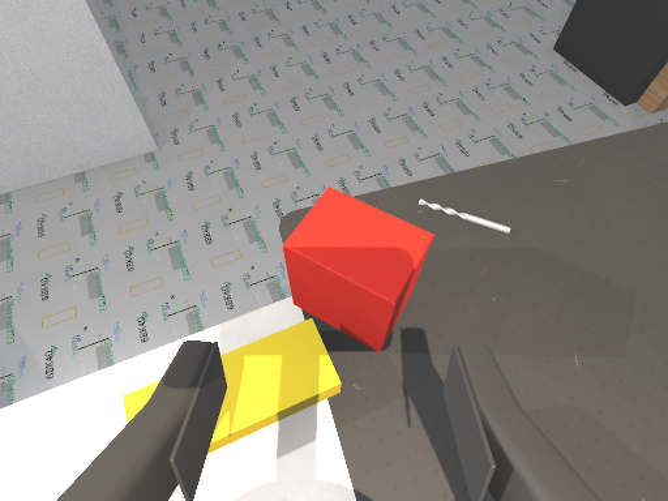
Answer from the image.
sensor-to-drill bit @ x=467, y=217 distance: 224 mm
forward distance from the fingertips along the gripper's axis to the block @ x=265, y=382: 25 mm
the spot at pixel x=325, y=272 approach depth from fingertips: 39 mm
end effector lateral offset to the block @ x=265, y=382: 29 mm left
the drill bit @ x=467, y=217 left-right relation to gripper: right
